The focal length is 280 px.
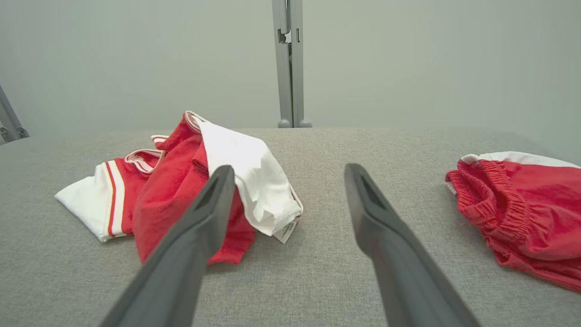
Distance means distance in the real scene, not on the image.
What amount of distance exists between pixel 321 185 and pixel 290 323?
167mm

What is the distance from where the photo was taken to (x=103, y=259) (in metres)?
0.27

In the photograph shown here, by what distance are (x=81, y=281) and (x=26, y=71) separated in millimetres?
996

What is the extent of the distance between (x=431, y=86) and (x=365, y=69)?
7.47 inches

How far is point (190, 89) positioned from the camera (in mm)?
847

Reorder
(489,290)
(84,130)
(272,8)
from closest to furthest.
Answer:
(489,290)
(272,8)
(84,130)

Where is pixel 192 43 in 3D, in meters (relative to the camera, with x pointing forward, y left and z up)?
(0.774, 0.281, 0.343)

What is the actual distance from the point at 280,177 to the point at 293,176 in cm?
10.9

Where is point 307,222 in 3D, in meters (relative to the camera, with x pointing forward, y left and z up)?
(0.296, -0.017, -0.062)

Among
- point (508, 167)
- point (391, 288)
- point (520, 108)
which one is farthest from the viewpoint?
point (520, 108)

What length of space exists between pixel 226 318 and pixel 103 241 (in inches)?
6.11

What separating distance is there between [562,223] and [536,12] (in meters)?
0.68

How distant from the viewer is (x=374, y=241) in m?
0.08

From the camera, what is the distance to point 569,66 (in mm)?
704

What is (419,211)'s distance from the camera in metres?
0.31

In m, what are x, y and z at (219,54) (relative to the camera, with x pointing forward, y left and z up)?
(0.784, 0.203, 0.312)

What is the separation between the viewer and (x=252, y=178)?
0.22 m

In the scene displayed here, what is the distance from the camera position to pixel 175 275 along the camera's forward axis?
0.212 feet

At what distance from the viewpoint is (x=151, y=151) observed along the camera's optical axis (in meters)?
0.38

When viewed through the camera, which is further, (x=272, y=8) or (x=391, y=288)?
(x=272, y=8)

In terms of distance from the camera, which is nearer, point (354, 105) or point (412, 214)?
point (412, 214)

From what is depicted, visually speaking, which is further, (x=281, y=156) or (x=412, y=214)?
(x=281, y=156)

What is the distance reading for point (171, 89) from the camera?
33.52 inches
